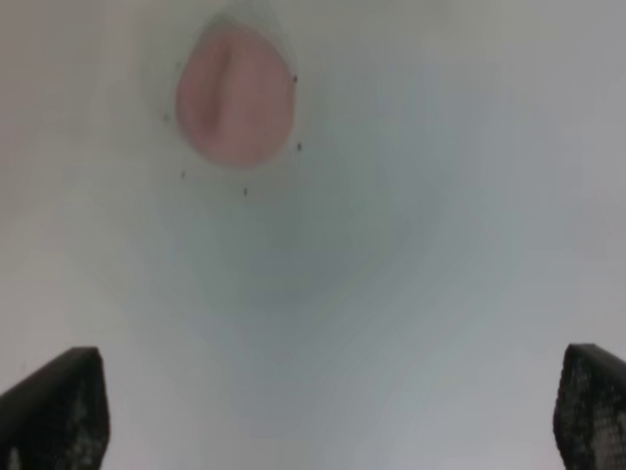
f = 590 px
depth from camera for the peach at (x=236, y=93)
320 millimeters
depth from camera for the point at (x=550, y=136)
322 millimeters
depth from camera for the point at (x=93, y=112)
321 millimeters
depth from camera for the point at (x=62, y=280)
314 millimeters
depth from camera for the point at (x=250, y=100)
320 millimeters
